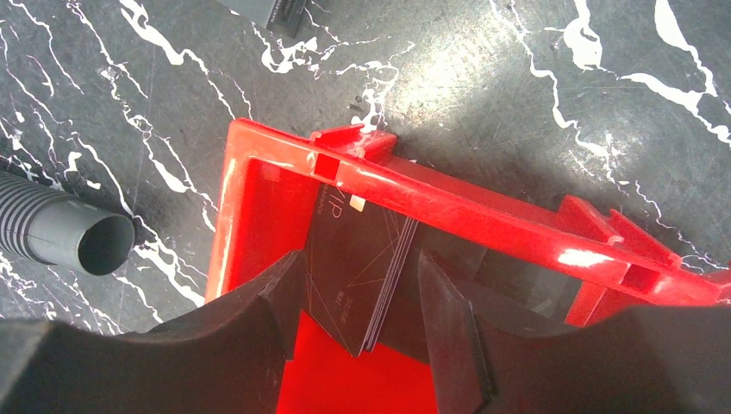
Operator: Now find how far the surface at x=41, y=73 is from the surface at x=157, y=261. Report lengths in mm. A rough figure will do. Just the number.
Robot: 137
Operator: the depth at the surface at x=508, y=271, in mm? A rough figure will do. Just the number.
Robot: 183
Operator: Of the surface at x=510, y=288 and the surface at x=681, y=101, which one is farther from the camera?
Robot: surface at x=510, y=288
